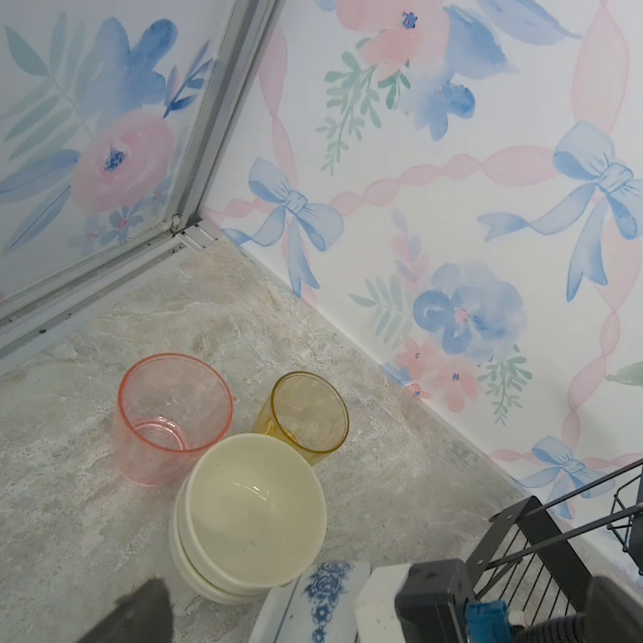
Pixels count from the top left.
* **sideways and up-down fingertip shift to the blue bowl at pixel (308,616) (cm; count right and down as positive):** (-3.8, 14.1)
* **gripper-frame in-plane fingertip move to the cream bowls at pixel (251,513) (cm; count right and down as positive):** (-10.8, 19.1)
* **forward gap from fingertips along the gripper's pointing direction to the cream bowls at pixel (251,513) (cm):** 21.4
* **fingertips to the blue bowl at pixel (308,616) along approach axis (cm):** 9.1
